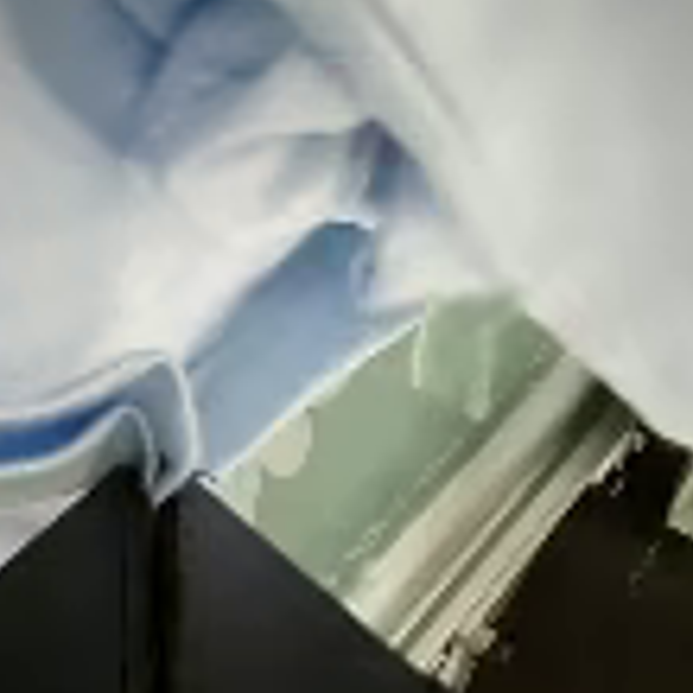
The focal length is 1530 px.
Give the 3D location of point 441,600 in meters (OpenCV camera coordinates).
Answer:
(0.028, 0.077, 0.471)

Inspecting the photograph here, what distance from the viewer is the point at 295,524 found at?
0.33 m

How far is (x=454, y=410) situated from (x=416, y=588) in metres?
0.07

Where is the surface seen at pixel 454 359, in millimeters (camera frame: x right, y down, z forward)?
(26, 3, 383)

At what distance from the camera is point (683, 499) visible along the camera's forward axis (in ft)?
1.84

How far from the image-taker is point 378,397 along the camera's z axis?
1.118ft

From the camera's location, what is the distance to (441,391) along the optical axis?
0.39 meters

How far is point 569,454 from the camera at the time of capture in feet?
1.80

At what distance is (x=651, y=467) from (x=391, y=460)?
220 mm

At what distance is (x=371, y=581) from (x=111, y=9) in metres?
0.27

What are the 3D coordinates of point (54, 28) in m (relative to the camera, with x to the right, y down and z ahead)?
(-0.031, -0.034, 0.159)

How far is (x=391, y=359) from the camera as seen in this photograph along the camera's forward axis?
335mm

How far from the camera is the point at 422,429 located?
38.8 cm

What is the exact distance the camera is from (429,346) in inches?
14.11

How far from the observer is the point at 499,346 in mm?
418
